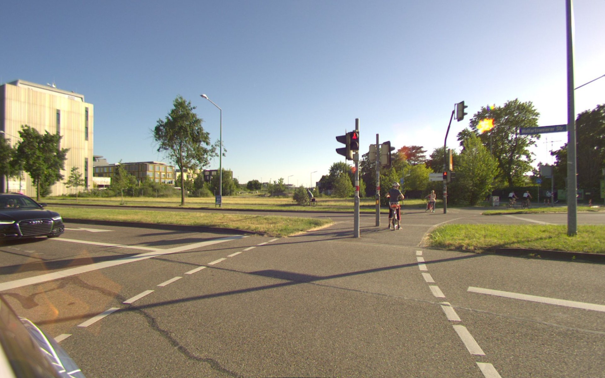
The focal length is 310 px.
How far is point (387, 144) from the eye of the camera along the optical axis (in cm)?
1187

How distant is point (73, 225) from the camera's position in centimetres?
1404

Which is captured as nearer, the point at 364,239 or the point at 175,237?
the point at 364,239

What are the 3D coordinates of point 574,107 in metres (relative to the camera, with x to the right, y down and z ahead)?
(7.30, -2.06, 8.29)

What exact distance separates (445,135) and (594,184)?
138 ft

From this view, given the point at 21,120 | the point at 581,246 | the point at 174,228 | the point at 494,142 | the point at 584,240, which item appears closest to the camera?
the point at 581,246

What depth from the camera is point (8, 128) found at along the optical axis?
66.7 metres

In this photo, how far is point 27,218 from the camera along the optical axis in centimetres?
982

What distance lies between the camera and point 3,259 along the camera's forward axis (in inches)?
278

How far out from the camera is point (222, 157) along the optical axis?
33.3m

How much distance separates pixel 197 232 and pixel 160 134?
27.3 metres

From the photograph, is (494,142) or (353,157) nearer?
(353,157)

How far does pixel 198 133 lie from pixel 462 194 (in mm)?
26870

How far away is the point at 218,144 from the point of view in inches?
1315

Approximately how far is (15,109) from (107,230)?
7899 cm

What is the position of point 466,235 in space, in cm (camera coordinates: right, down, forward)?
(466, 128, 869)

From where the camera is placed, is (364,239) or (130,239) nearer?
(364,239)

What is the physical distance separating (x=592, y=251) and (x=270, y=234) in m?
7.59

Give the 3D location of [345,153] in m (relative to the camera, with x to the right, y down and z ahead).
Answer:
(1.44, -1.00, 9.37)

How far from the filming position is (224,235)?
10.2 m

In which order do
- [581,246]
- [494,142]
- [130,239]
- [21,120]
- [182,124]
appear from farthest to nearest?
[21,120] > [494,142] > [182,124] > [130,239] > [581,246]

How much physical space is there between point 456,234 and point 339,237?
3299mm

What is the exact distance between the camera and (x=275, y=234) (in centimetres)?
981
